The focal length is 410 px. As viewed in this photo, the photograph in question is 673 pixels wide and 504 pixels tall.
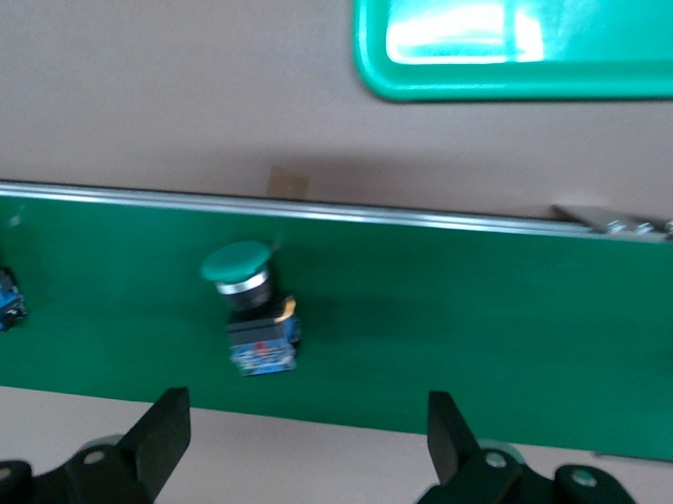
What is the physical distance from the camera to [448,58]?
0.853ft

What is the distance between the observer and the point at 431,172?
28.6 centimetres

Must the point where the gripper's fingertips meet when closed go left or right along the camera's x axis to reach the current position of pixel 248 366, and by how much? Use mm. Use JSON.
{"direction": "left", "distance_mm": 43}

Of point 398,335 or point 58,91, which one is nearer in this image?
point 398,335

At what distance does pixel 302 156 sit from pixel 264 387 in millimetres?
163

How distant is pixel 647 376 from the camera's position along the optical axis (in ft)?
0.813

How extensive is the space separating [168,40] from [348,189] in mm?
159

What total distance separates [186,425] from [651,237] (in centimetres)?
25.1

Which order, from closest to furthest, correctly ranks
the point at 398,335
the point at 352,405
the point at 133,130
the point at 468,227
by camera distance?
the point at 468,227 < the point at 398,335 < the point at 352,405 < the point at 133,130

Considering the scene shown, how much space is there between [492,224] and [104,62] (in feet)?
0.928

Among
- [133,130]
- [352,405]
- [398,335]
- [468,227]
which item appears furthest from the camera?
[133,130]

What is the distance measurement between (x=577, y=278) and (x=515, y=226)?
1.84 inches

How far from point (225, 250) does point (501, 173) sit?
0.192 meters

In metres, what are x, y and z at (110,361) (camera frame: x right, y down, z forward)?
(-0.159, 0.075, 0.281)

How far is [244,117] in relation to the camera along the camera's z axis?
28.6cm

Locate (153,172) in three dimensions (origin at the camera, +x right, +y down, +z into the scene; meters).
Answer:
(-0.141, -0.061, 0.307)

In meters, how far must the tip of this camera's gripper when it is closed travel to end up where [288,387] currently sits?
0.116

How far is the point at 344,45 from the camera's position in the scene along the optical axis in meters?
0.264

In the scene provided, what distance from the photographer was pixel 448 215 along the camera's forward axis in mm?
237

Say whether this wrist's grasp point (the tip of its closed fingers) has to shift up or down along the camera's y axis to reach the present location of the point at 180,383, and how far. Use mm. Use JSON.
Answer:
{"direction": "down", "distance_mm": 31}

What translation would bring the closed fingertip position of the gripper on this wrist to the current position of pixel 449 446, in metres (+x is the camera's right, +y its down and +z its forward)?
(0.044, -0.002, -0.044)

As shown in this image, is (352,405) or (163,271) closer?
(163,271)

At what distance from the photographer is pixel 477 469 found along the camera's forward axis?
101mm

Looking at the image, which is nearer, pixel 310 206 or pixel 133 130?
pixel 310 206

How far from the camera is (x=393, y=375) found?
0.262 m

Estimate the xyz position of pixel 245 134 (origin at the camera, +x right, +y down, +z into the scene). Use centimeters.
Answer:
(-6.7, -8.5, 29.0)

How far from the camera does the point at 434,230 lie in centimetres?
22.9
